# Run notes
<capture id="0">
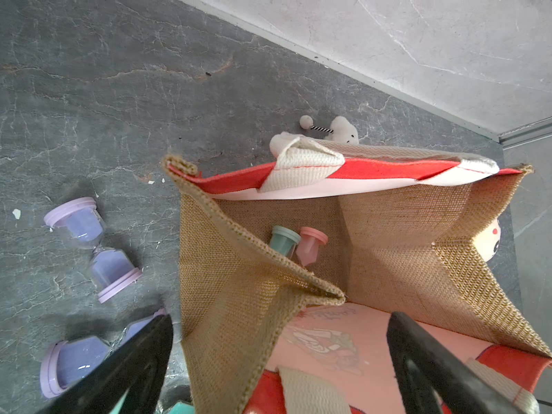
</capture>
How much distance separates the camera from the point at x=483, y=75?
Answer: 455 millimetres
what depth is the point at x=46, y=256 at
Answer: 256 millimetres
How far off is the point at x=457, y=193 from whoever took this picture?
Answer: 180 millimetres
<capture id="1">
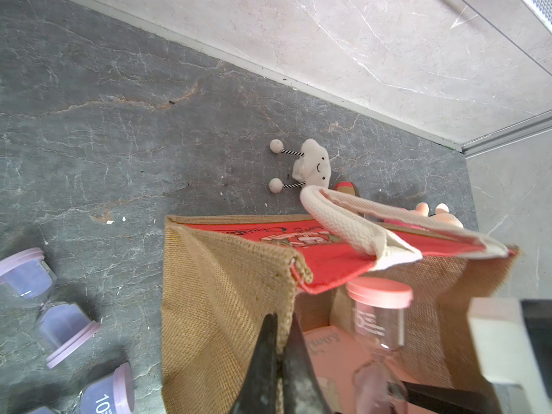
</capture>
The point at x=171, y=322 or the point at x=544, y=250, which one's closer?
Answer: The point at x=171, y=322
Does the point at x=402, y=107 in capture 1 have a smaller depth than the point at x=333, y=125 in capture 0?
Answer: No
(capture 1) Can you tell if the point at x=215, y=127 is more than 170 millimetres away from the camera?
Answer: Yes
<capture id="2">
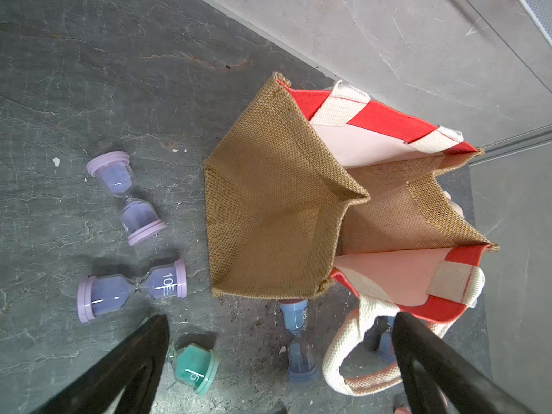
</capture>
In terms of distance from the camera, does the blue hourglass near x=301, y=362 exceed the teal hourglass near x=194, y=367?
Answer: Yes
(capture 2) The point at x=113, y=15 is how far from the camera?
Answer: 329 millimetres
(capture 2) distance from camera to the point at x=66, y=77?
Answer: 293 millimetres
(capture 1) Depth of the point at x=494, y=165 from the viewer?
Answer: 634 millimetres
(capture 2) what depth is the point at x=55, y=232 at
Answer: 267 millimetres
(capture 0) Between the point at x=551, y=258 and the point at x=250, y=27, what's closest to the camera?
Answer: The point at x=250, y=27
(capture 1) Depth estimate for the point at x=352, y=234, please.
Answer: 125 millimetres
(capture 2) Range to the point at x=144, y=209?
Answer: 283 millimetres
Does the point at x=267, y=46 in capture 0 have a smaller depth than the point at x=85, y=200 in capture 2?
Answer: No
